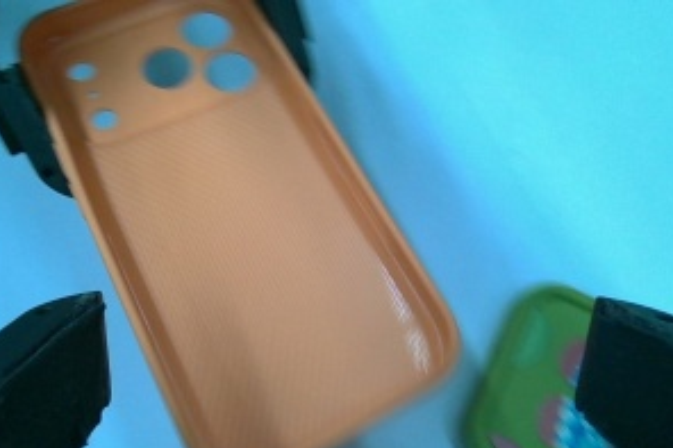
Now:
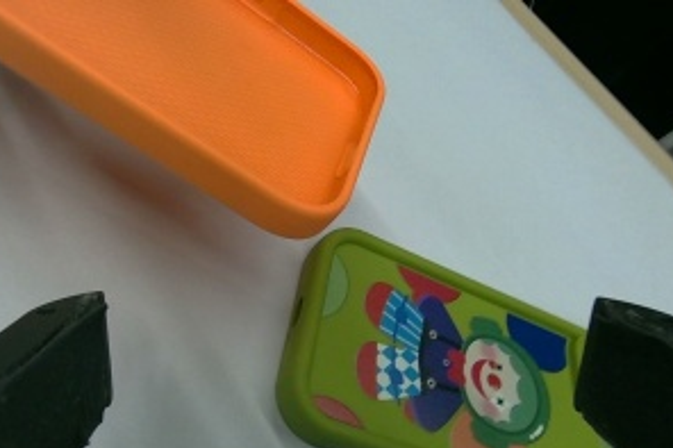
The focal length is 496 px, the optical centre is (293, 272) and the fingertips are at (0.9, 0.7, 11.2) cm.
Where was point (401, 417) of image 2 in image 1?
out of view
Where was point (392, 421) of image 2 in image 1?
out of view
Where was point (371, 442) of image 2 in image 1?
out of view
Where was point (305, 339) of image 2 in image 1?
[492, 381]
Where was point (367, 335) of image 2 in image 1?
[555, 387]
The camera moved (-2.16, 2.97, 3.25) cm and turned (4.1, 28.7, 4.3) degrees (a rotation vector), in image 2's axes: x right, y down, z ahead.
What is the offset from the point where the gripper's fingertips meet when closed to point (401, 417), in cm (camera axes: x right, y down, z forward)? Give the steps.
In image 1: out of view, so can't triangulate
Estimated depth ≈ 14.9 cm
Right of the camera = (x - centre x) · depth / focal length = (401 - 293) · 14.9 / 496 = 3.2 cm
Down from the camera = (y - centre y) · depth / focal length = (417 - 272) · 14.9 / 496 = 4.4 cm
From the fingertips = (right, down, depth) - fingertips = (3.2, 4.4, 14.9) - (0.9, 0.7, 11.2) = (2.3, 3.7, 3.7) cm
Between the fingers? no
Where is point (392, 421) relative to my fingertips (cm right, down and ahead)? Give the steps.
In image 1: out of view, so can't triangulate
Estimated depth ≈ 14.7 cm
Right of the camera = (x - centre x) · depth / focal length = (392 - 293) · 14.7 / 496 = 2.9 cm
Down from the camera = (y - centre y) · depth / focal length = (421 - 272) · 14.7 / 496 = 4.4 cm
From the fingertips = (right, down, depth) - fingertips = (2.9, 4.4, 14.7) - (0.9, 0.7, 11.2) = (2.0, 3.7, 3.5) cm
Between the fingers? no
